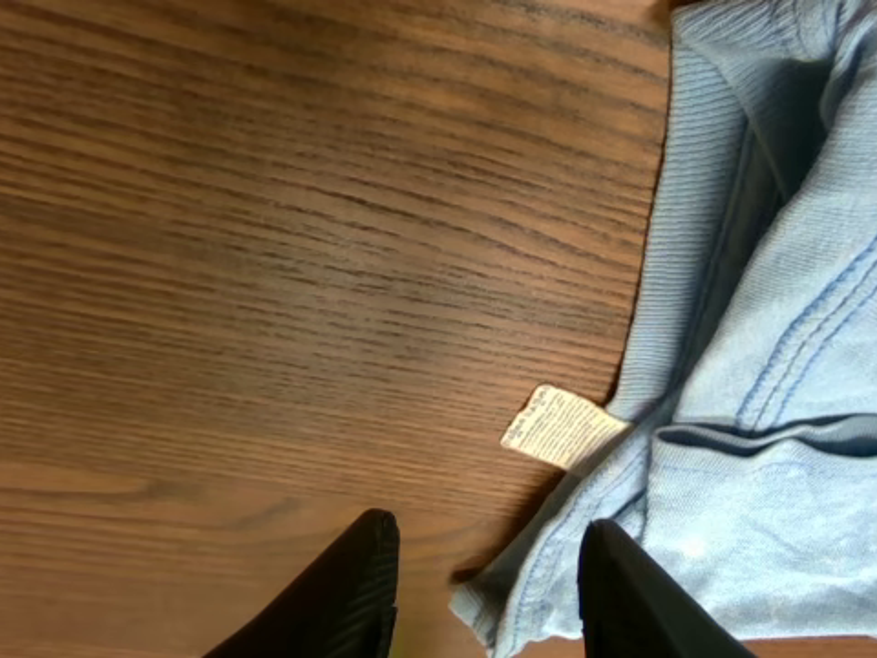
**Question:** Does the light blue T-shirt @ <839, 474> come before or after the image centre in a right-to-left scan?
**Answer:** before

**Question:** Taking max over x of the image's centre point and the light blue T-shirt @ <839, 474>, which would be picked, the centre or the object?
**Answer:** the object

